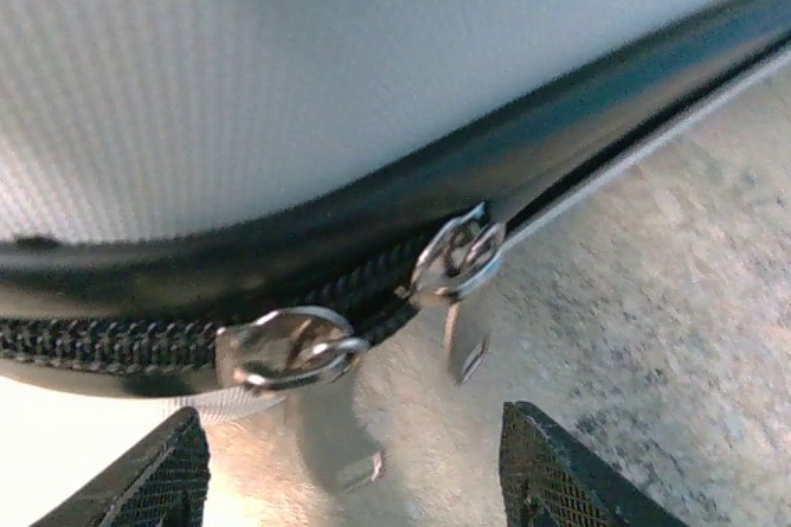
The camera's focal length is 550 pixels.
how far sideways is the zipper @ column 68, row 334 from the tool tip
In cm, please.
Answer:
left 4.1 cm
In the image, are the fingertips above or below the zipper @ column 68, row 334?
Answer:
below
